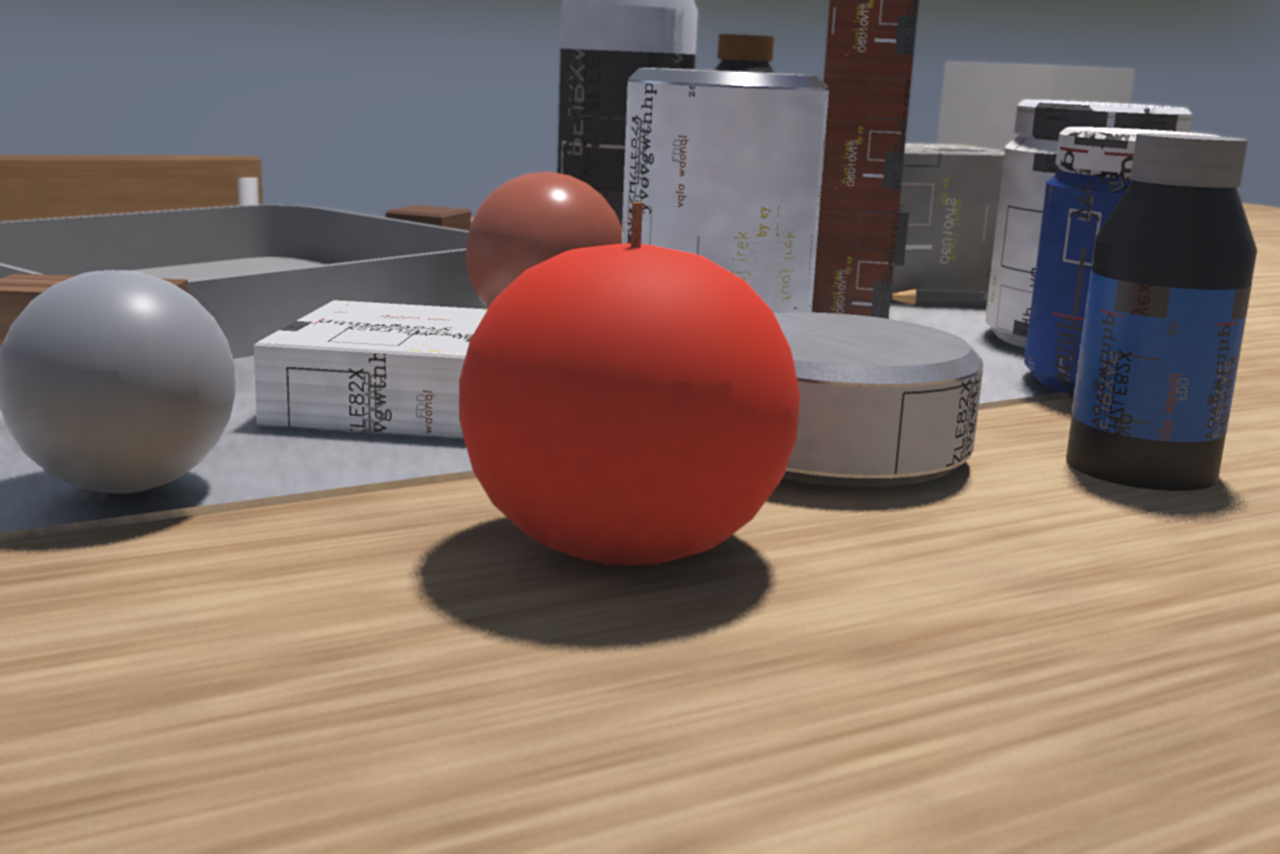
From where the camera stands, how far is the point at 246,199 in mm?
1821

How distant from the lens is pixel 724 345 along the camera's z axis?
0.911 ft

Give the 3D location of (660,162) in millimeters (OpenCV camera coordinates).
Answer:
(7, -94, 465)

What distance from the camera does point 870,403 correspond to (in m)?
0.357

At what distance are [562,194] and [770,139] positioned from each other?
100mm

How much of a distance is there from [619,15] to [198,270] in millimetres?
246

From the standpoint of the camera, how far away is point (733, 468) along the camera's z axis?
0.280 m

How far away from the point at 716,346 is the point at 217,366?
0.132m

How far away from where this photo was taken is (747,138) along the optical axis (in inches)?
17.88

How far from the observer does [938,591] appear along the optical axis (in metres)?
0.302

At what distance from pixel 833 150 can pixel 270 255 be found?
1.060 ft

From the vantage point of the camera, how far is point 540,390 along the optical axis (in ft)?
0.902

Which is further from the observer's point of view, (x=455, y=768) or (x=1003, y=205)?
(x=1003, y=205)

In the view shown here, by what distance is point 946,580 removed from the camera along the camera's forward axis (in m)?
0.309

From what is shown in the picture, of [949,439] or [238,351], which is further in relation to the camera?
[238,351]

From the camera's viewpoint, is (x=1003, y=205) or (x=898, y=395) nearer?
(x=898, y=395)

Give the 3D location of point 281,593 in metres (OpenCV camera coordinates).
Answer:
(-0.078, 0.036, 0.286)
